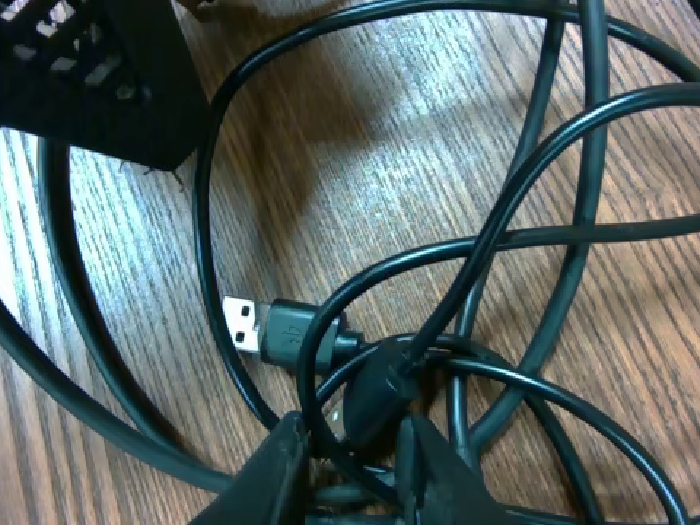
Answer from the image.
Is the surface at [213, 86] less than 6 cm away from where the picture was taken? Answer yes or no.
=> no
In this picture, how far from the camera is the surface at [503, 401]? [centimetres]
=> roughly 10.2 cm
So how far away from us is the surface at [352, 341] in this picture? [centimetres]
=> roughly 10.4 cm
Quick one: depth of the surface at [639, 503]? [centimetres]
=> roughly 10.0 cm
